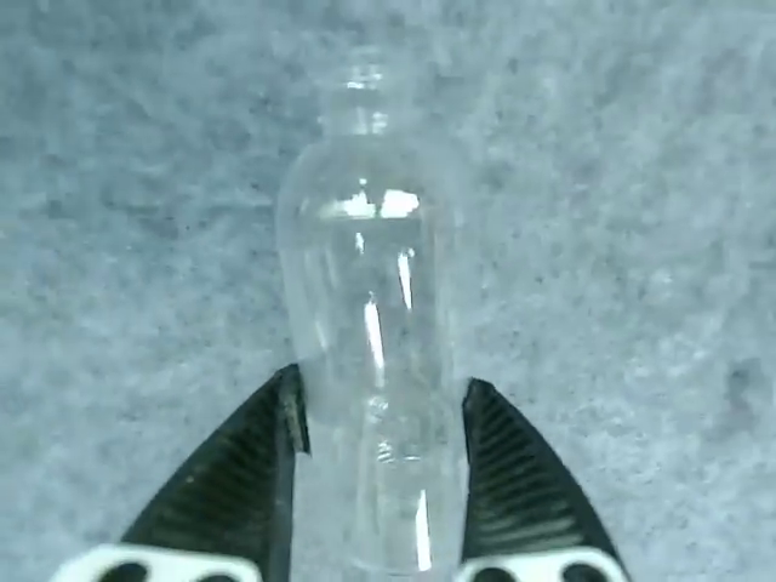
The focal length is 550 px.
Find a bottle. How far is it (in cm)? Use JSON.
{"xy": [365, 211], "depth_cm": 12.1}
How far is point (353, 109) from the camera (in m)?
0.122
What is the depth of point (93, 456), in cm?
16.0
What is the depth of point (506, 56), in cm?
11.8
